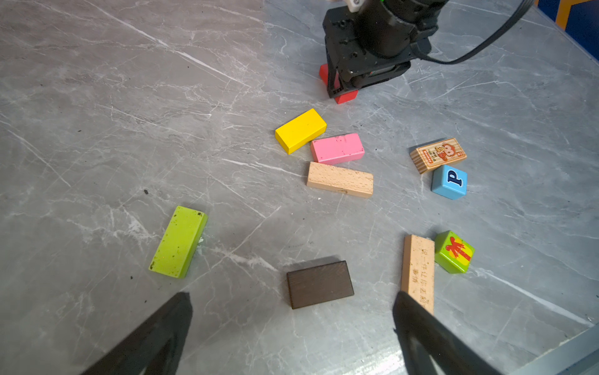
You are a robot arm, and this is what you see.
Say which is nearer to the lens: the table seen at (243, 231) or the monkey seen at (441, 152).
The table.

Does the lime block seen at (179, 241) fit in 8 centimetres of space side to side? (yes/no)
Yes.

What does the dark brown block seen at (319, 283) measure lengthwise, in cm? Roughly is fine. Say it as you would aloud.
Six centimetres.

